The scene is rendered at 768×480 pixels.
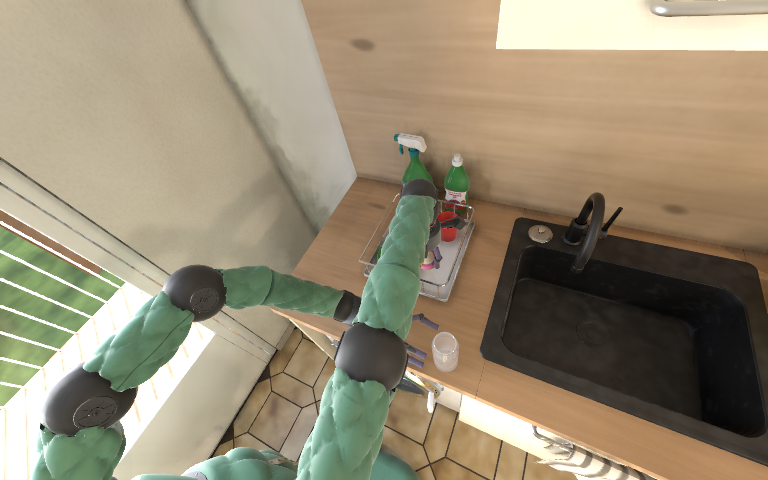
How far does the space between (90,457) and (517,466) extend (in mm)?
1490

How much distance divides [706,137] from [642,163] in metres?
0.115

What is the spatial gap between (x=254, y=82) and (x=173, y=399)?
130.8 centimetres

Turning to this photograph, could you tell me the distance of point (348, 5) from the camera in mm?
743

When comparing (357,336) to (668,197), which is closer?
(357,336)

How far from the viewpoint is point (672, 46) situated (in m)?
0.329

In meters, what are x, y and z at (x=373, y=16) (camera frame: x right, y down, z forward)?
(-0.025, -0.541, 0.739)

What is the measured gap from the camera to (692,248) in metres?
0.832

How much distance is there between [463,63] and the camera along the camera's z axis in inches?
29.00

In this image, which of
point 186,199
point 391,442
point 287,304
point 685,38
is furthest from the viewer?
point 391,442

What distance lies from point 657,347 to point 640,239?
12.01 inches

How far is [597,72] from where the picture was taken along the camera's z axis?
2.097 feet

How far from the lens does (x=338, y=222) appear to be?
3.664ft

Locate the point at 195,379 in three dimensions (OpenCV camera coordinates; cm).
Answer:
(-83.2, 61.6, 134.6)

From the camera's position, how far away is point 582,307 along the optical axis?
37.57 inches

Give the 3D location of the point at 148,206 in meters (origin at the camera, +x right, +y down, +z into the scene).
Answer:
(-0.764, -0.109, 0.990)

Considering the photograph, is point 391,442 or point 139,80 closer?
point 139,80

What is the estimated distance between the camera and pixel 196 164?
1098 millimetres

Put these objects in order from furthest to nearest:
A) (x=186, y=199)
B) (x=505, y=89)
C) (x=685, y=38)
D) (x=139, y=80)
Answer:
(x=186, y=199) → (x=139, y=80) → (x=505, y=89) → (x=685, y=38)

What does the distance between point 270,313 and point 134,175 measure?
3.130ft

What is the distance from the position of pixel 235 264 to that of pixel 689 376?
5.227 feet

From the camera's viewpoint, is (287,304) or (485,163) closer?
(287,304)

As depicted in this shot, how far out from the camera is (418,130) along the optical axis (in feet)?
3.101
